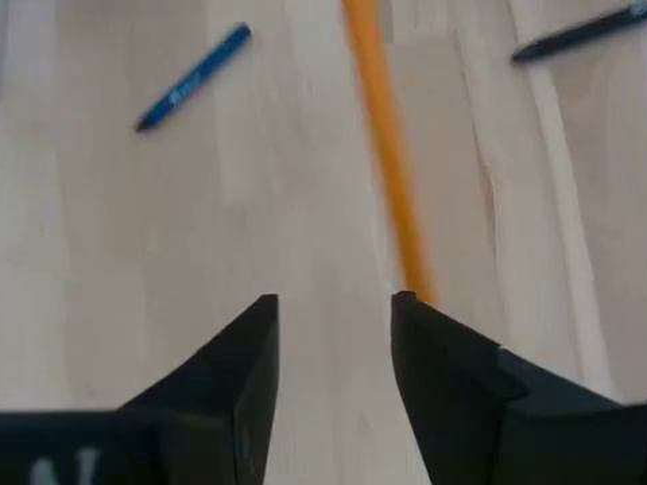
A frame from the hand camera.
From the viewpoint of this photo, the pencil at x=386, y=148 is 9.6 in away.
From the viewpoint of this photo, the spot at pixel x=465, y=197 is 9.4 in away.
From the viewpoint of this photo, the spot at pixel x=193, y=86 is 9.8 in away.
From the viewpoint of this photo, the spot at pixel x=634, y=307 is 8.9 in away.
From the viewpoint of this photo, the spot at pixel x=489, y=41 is 9.8 in away.
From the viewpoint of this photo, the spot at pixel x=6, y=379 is 9.2 in away.
